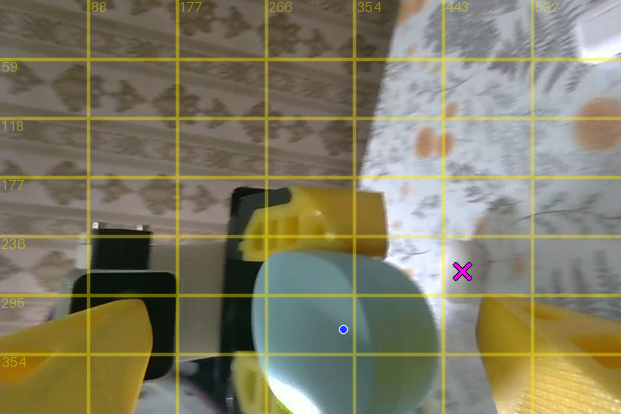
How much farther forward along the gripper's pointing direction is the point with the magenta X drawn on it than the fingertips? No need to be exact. 24 centimeters
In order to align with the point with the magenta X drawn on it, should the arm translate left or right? Right
